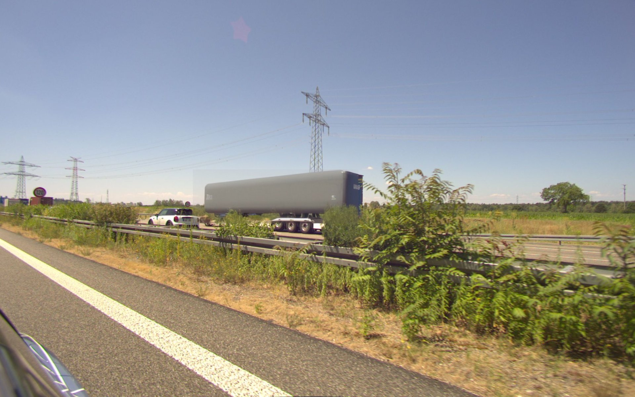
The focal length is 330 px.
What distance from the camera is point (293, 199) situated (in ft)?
75.1

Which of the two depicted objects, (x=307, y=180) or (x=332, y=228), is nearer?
(x=332, y=228)

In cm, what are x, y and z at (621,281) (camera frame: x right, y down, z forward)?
(280, 75, 300)

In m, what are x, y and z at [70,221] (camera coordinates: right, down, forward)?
(-11.96, 1.18, 16.32)

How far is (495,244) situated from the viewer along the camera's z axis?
4.14 metres

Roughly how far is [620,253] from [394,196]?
2524 millimetres

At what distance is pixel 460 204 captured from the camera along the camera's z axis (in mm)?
4194

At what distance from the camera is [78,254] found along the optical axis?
33.0ft

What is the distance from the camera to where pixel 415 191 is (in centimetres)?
530

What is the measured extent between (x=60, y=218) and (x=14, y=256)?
384 inches

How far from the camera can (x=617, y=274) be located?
313 centimetres

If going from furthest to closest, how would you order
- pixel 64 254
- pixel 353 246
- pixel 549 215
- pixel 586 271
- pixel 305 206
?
pixel 549 215, pixel 305 206, pixel 353 246, pixel 64 254, pixel 586 271

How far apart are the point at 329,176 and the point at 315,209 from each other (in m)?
2.32

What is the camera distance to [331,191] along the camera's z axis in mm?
20763

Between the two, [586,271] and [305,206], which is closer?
[586,271]

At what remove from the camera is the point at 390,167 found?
508 cm

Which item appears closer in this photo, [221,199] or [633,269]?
[633,269]

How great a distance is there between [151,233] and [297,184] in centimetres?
1326

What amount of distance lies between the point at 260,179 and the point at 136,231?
14.5 meters

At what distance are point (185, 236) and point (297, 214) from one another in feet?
47.2

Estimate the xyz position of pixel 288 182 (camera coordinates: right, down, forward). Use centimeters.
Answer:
(-166, -105, 2325)

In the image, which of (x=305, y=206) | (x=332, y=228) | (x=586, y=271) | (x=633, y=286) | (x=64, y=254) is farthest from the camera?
(x=305, y=206)

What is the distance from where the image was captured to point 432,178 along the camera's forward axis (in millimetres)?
4445
